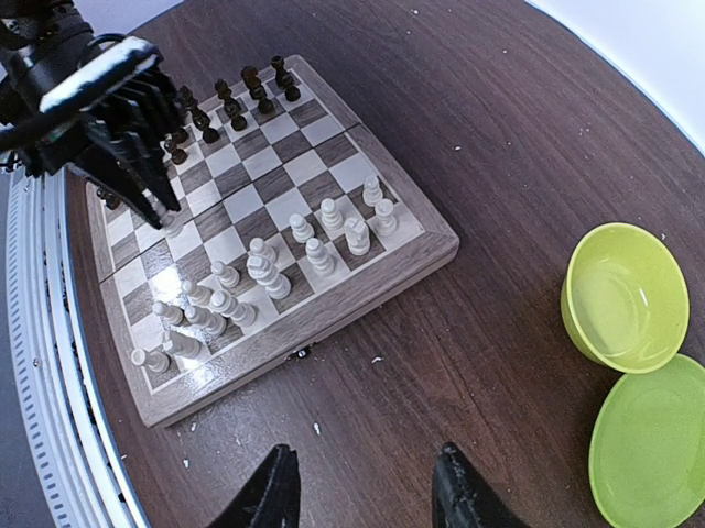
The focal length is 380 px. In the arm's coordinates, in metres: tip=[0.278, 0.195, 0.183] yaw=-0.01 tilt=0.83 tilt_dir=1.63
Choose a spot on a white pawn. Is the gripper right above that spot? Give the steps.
White pawn: pixel (240, 312)
Where the gripper would land: (381, 433)
Gap right in the picture ≈ -0.100 m
Gap up in the picture ≈ 0.086 m
Picture right, in the arm's axes = (cos(yaw), sin(yaw)) = (cos(-0.01), sin(-0.01)) = (1.000, -0.010)
Picture up, in the arm's axes = (-sin(yaw), cos(yaw)) = (0.010, 1.000)
Move = gap right * picture right + gap up * picture up = -0.100 * (1.000, -0.010) + 0.086 * (0.010, 1.000) = (-0.099, 0.087) m
New position = tip + move = (0.278, 0.195) + (-0.099, 0.087) = (0.179, 0.282) m
Distance to move = sqrt((-0.099)^2 + 0.087^2) = 0.132 m
Lined up (within 0.02 m)? 0.132 >= 0.02, so no
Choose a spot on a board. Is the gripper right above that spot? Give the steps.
Board: pixel (300, 154)
Where the gripper would land: (381, 433)
Gap right in the picture ≈ -0.062 m
Gap up in the picture ≈ 0.227 m
Picture right, in the arm's axes = (cos(yaw), sin(yaw)) = (cos(-0.01), sin(-0.01)) = (1.000, -0.010)
Picture up, in the arm's axes = (-sin(yaw), cos(yaw)) = (0.010, 1.000)
Move = gap right * picture right + gap up * picture up = -0.062 * (1.000, -0.010) + 0.227 * (0.010, 1.000) = (-0.060, 0.228) m
New position = tip + move = (0.278, 0.195) + (-0.060, 0.228) = (0.218, 0.423) m
Distance to move = sqrt((-0.060)^2 + 0.228^2) = 0.236 m
Lined up (within 0.02 m)? 0.236 >= 0.02, so no
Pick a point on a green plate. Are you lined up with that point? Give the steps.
Green plate: pixel (647, 448)
Where the gripper would land: (381, 433)
Gap right in the picture ≈ 0.216 m
Gap up in the picture ≈ -0.042 m
Picture right, in the arm's axes = (cos(yaw), sin(yaw)) = (cos(-0.01), sin(-0.01)) = (1.000, -0.010)
Picture up, in the arm's axes = (-sin(yaw), cos(yaw)) = (0.010, 1.000)
Move = gap right * picture right + gap up * picture up = 0.216 * (1.000, -0.010) + (-0.042) * (0.010, 1.000) = (0.216, -0.044) m
New position = tip + move = (0.278, 0.195) + (0.216, -0.044) = (0.494, 0.151) m
Distance to move = sqrt(0.216^2 + (-0.044)^2) = 0.220 m
Lined up (within 0.02 m)? 0.220 >= 0.02, so no
